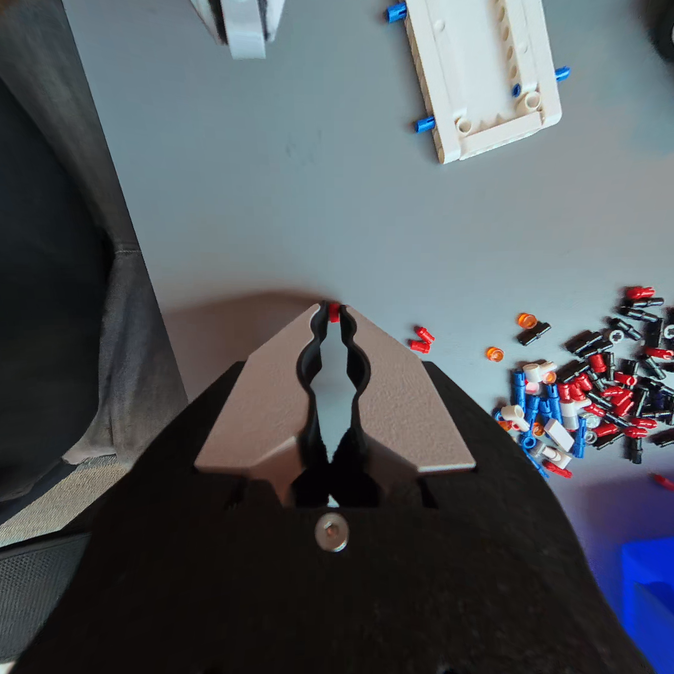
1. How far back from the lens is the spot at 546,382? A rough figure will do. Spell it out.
sixteen centimetres
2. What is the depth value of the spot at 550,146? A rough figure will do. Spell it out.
fourteen centimetres
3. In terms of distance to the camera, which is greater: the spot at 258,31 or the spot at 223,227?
the spot at 223,227
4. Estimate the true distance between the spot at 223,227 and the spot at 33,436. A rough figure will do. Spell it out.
twenty-five centimetres
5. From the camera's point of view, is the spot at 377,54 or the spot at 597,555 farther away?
the spot at 597,555
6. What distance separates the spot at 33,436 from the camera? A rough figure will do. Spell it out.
twenty-three centimetres
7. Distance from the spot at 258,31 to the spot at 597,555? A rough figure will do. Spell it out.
thirty centimetres
